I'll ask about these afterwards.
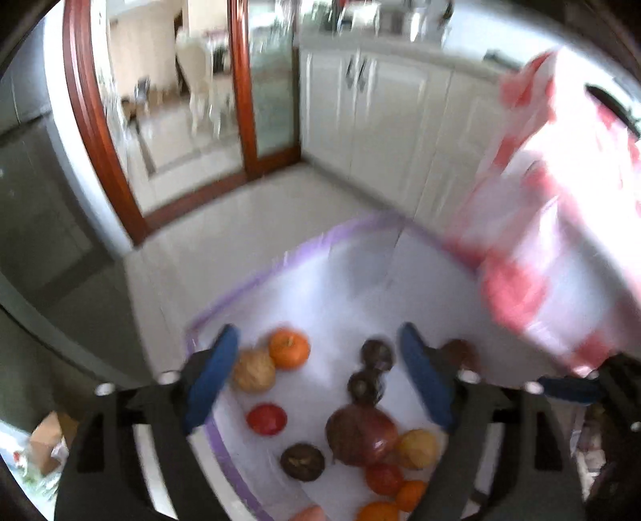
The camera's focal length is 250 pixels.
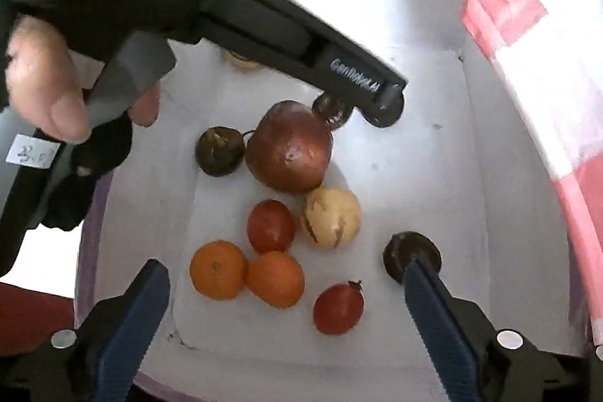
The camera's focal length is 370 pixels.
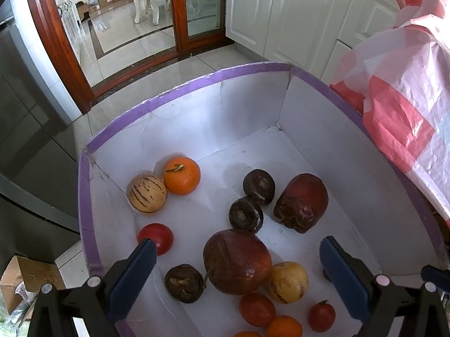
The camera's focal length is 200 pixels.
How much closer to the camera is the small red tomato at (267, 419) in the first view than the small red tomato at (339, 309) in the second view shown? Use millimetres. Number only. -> 33
